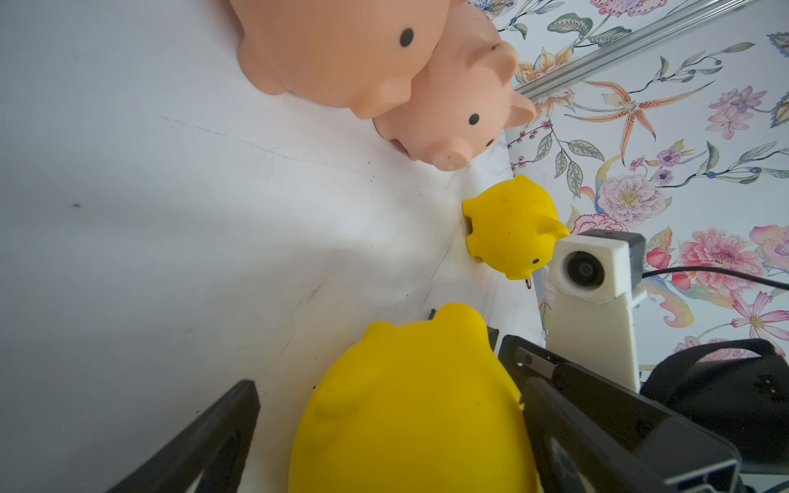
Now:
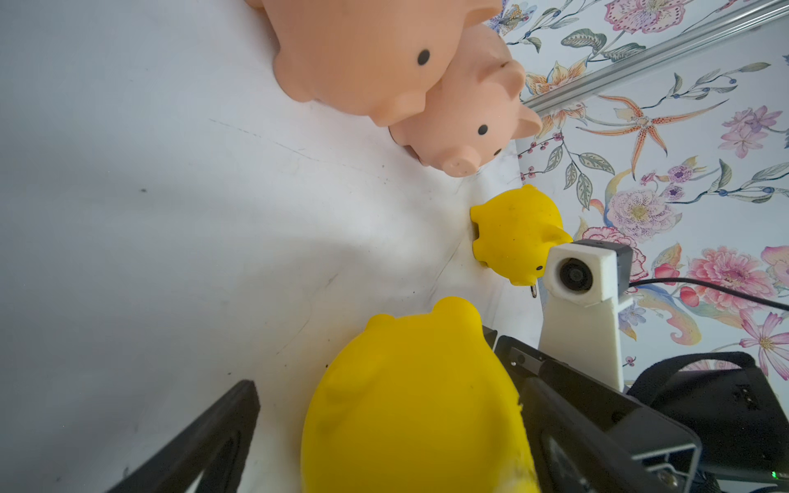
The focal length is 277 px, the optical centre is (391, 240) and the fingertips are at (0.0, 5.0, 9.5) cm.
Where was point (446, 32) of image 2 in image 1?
[431, 10]
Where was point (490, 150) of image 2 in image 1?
[482, 140]
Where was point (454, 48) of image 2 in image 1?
[440, 29]
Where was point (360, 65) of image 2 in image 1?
[335, 48]
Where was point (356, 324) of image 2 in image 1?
[348, 334]
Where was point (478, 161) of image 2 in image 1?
[470, 153]
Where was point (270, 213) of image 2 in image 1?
[242, 220]
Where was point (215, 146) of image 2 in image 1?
[171, 148]
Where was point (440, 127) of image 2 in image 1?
[428, 118]
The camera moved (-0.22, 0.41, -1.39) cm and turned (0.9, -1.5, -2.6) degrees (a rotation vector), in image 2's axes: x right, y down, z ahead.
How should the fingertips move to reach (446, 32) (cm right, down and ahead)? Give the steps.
Match in image 1: (431, 10)
Lens distortion: small
Corrected for the turn = (431, 10) rotated by (-0.9, 1.5, 2.6) degrees = (448, 18)
Disparity in y = 18 - 32 = -14 px
Pixels from centre = 18 - 240 = -222 px
Depth = (focal length * move down - pixels from centre * move ahead) / disparity = (277 * 0.41 - (-222) * (-1.39)) / (-14) = (113.57 - 308.58) / (-14) = -195.01 / (-14) = 13.9 cm
Right of the camera ≈ 2.8 cm
Down from the camera ≈ -9.8 cm
From the fingertips = (right, down, depth) - fingertips = (2.8, -9.8, 13.9) - (0.0, 5.0, 9.5) = (2.8, -14.8, 4.4) cm
Between the fingers? no
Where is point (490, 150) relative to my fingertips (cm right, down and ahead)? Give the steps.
Match in image 1: (482, 140)
Lens distortion: small
Corrected for the turn = (482, 140) rotated by (-0.9, 1.5, 2.6) degrees = (494, 148)
Disparity in x = 494 - 490 = 4 px, too small to triangulate
Depth by eye ≈ 22.7 cm
Right of the camera ≈ 8.2 cm
Down from the camera ≈ -6.9 cm
From the fingertips = (right, down, depth) - fingertips = (8.2, -6.9, 22.7) - (0.0, 5.0, 9.5) = (8.2, -11.9, 13.2) cm
Between the fingers? no
